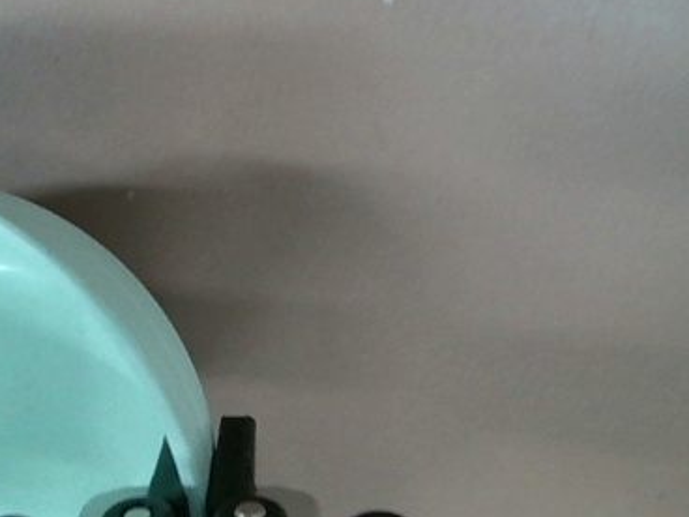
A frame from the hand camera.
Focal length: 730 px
How far is the spot at <193, 212> from where the picture was taken?
Roughly 0.218 metres from the viewpoint.

Which is nearer to us in this shot, the spot at <131, 508> or the spot at <498, 321>?
It looks like the spot at <131, 508> is nearer.

Camera-to-spot at <669, 88> range?
Roughly 0.205 metres.

please estimate depth for the spot at <279, 261>
It's about 0.223 metres away.

